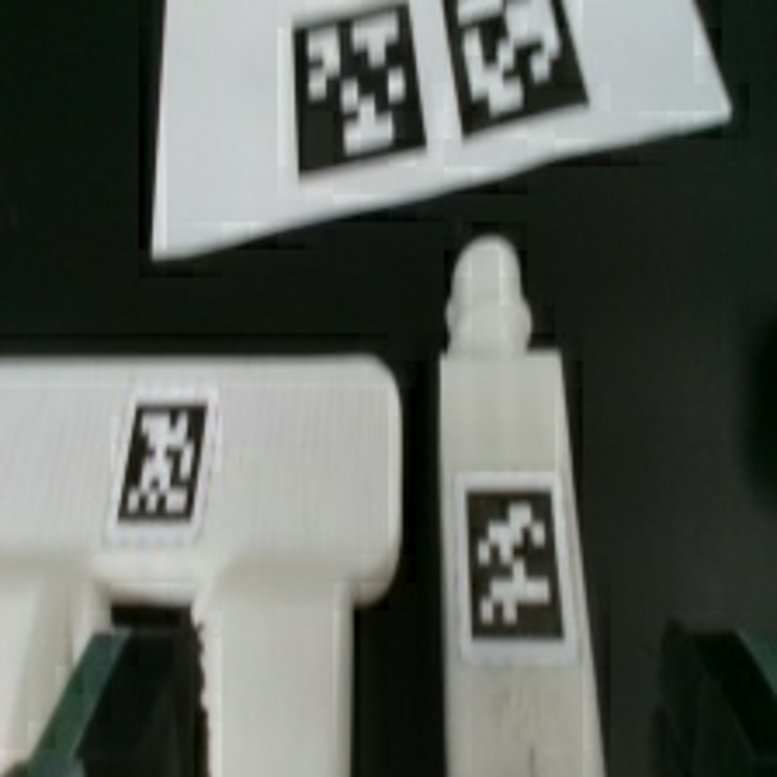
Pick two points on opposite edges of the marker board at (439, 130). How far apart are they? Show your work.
Real size ≈ 19.8 cm
Edges: (157, 130), (692, 130)
Size in the image = 692 − 157 = 535 px
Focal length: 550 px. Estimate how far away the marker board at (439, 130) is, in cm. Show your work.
Depth = focal length × real size / size in the image = 550 × 19.8 / 535 = 20.4 cm
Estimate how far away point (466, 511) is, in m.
0.128
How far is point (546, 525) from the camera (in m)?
0.125
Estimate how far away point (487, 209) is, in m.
0.192
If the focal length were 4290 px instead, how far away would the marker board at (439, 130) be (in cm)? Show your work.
Depth = focal length × real size / size in the image = 4290 × 19.8 / 535 = 158.8 cm
